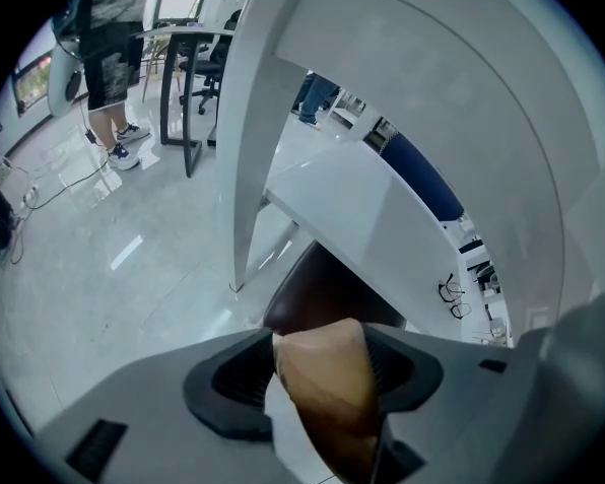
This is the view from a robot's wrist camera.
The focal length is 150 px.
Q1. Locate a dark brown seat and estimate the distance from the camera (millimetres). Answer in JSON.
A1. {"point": [330, 291], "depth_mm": 340}

